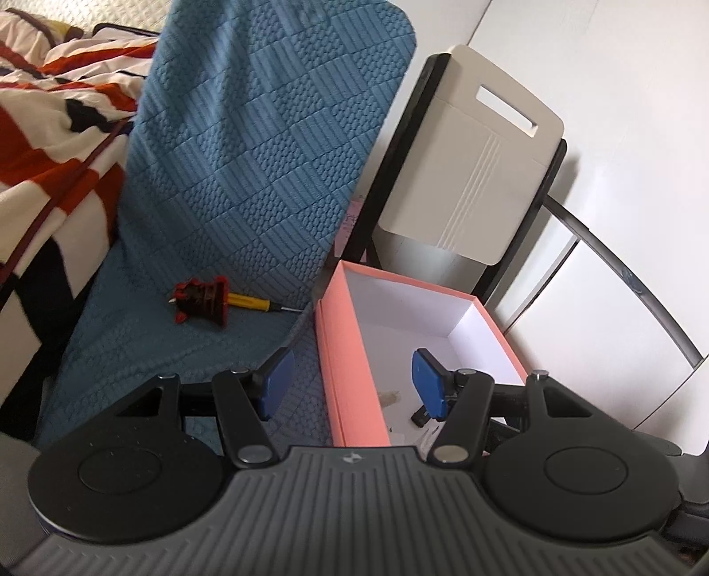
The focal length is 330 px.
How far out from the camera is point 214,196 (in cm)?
46.7

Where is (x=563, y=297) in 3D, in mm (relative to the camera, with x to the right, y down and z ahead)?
(434, 24, 598)

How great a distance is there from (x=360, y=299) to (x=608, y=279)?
1.591ft

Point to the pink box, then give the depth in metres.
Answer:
(348, 354), 0.448 metres

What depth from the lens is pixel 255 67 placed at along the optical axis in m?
0.383

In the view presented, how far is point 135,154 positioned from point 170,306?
249 millimetres

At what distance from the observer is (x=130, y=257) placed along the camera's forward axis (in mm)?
454

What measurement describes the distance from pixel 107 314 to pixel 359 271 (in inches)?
16.53

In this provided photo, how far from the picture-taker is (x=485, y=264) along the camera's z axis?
0.739 meters

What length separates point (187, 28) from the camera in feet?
1.037

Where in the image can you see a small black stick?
(421, 415)

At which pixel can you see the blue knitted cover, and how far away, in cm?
[248,186], 47.6 cm

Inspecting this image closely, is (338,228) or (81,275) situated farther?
(338,228)

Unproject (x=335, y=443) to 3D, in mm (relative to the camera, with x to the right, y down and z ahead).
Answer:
(-24, 213, 418)

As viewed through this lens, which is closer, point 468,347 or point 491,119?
point 491,119

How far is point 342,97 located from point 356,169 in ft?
0.380

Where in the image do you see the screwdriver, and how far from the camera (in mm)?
(250, 304), 559 mm

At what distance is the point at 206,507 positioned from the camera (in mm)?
45

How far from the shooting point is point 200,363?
427 mm

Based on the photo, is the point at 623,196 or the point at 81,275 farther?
the point at 623,196

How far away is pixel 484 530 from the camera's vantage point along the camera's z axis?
41 mm
